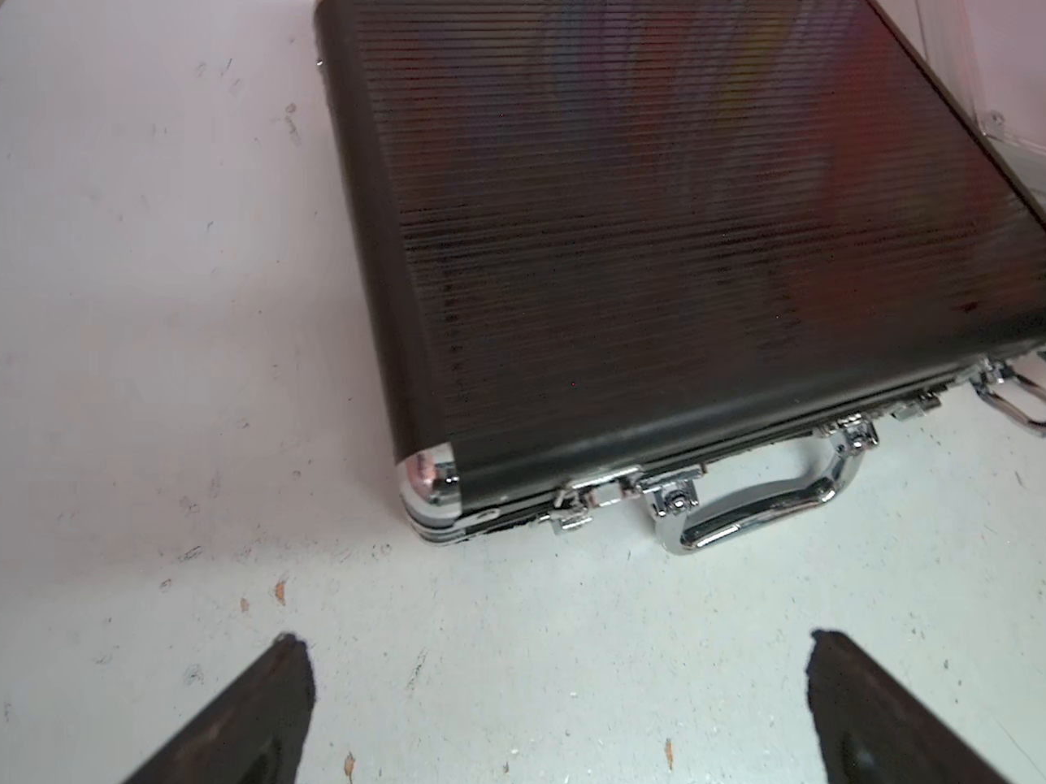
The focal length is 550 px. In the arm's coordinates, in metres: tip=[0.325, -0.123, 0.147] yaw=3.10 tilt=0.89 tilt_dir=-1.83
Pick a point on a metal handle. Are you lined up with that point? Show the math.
Metal handle: pixel (762, 497)
Spot straight below the gripper: (461, 633)
Offset right in the image ≈ 0.137 m
Offset up in the image ≈ 0.054 m
Image right, in the arm's axes = (cos(yaw), sin(yaw)) = (cos(3.10), sin(3.10)) = (-0.999, 0.042)
Image up, in the arm's axes = (-sin(yaw), cos(yaw)) = (-0.042, -0.999)
Move = offset right * image right + offset up * image up = 0.137 * (-0.999, 0.042) + 0.054 * (-0.042, -0.999) = (-0.139, -0.048) m
Goal = tip + move = (0.325, -0.123) + (-0.139, -0.048) = (0.186, -0.171) m
Distance to move = sqrt((-0.139)^2 + (-0.048)^2) = 0.147 m
Lined up (within 0.02 m)? 0.147 >= 0.02, so no
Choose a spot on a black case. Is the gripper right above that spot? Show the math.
Black case: pixel (697, 233)
Spot straight below the gripper: (461, 633)
Offset right in the image ≈ 0.073 m
Offset up in the image ≈ 0.135 m
Image right, in the arm's axes = (cos(yaw), sin(yaw)) = (cos(3.10), sin(3.10)) = (-0.999, 0.042)
Image up, in the arm's axes = (-sin(yaw), cos(yaw)) = (-0.042, -0.999)
Move = offset right * image right + offset up * image up = 0.073 * (-0.999, 0.042) + 0.135 * (-0.042, -0.999) = (-0.079, -0.132) m
Goal = tip + move = (0.325, -0.123) + (-0.079, -0.132) = (0.246, -0.255) m
Distance to move = sqrt((-0.079)^2 + (-0.132)^2) = 0.154 m
Lined up (within 0.02 m)? 0.154 >= 0.02, so no
